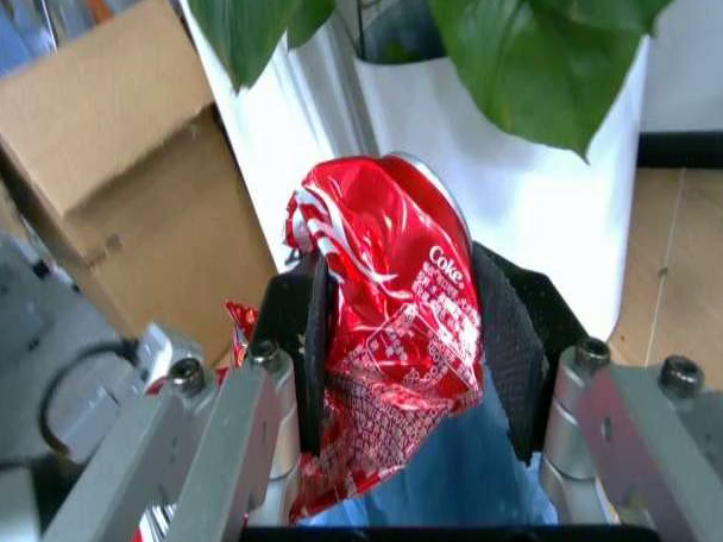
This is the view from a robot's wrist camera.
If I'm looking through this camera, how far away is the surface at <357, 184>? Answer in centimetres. 12.3 centimeters, roughly.
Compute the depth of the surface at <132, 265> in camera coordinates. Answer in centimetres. I'd say 75.6 centimeters.
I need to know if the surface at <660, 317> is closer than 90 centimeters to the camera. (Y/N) Y
